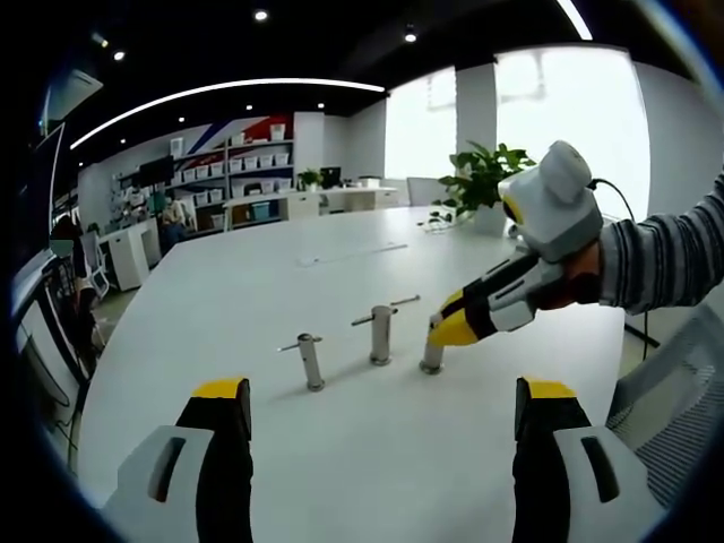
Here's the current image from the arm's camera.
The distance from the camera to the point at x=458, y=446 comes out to 15 centimetres.
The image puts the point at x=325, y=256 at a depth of 57 centimetres.
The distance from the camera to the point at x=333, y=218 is 104 centimetres.
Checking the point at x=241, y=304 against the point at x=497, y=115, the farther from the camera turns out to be the point at x=497, y=115.
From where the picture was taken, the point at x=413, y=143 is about 361 centimetres away.
